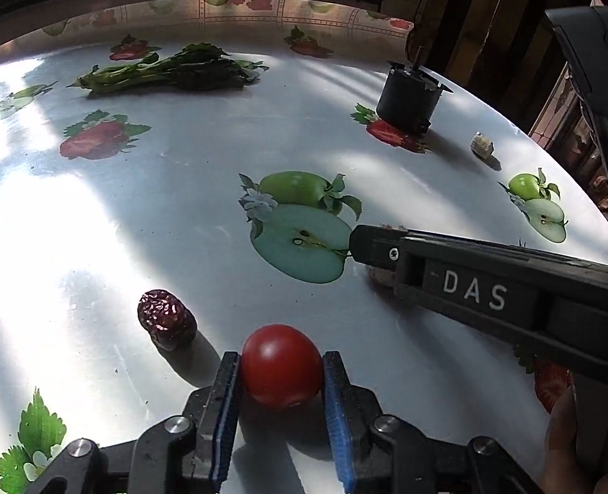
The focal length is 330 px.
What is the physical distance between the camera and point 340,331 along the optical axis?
0.147 meters

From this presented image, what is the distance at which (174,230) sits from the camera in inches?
6.45

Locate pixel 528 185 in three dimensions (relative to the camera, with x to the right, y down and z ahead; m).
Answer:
(0.246, -0.072, 0.296)

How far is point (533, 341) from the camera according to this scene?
57 millimetres

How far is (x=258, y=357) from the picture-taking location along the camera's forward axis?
10.5 centimetres

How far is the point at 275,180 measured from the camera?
8.25 inches

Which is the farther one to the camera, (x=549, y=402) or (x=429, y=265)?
(x=549, y=402)

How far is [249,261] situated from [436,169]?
199mm

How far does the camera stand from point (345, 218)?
7.86 inches

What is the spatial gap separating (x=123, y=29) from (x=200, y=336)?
499 mm

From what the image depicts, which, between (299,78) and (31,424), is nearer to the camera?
(31,424)

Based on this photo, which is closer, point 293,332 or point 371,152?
point 293,332

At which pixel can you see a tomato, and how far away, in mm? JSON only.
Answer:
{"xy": [281, 365], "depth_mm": 102}

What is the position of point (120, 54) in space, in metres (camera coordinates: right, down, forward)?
(-0.249, -0.279, 0.353)

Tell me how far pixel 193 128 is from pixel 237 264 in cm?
13.8

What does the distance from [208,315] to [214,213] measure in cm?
6.4

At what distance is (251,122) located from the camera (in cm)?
25.7

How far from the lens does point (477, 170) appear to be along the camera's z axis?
30.1cm
